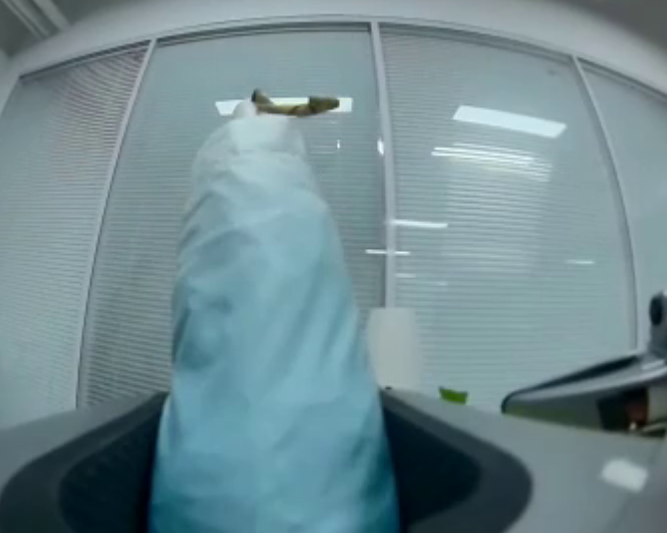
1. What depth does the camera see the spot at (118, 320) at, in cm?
Looks like 89.1 centimetres.
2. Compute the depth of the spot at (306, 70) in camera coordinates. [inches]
It's roughly 44.0 inches from the lens.
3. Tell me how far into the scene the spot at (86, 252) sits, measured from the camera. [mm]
That's 917 millimetres.
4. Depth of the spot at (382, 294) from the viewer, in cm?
Around 97.5 centimetres.
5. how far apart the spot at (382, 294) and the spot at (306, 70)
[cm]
94.7 centimetres
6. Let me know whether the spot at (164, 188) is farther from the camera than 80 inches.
no
